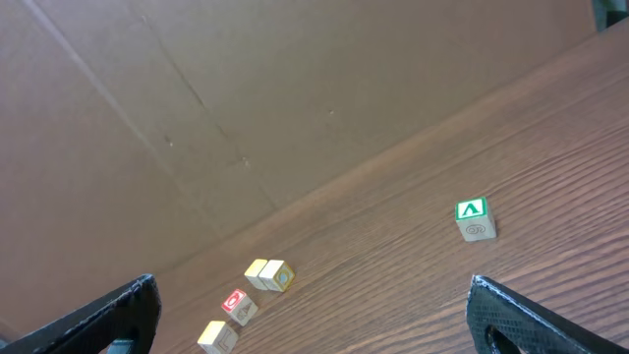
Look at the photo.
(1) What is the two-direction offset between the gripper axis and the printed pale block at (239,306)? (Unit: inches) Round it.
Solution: 4 inches to the left and 10 inches down
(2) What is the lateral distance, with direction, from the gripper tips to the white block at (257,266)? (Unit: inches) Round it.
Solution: 3 inches to the left
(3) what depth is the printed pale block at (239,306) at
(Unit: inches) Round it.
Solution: 16 inches
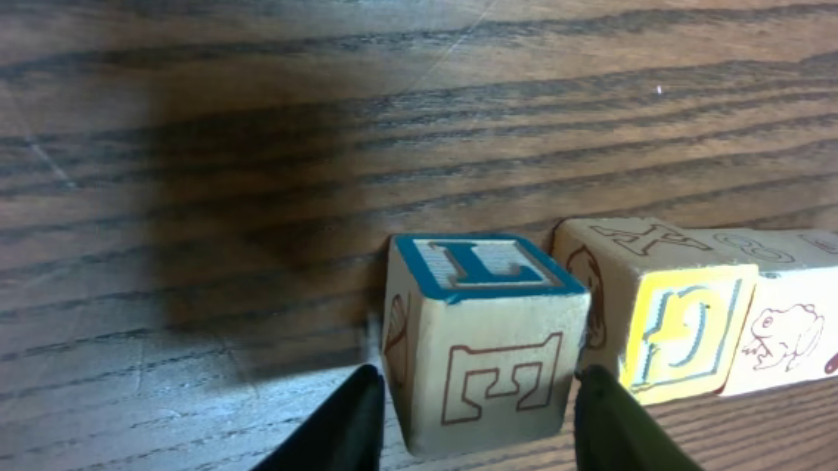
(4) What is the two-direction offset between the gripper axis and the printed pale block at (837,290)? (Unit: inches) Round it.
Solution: 3 inches to the right and 0 inches up
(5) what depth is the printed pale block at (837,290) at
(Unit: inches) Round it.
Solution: 4 inches
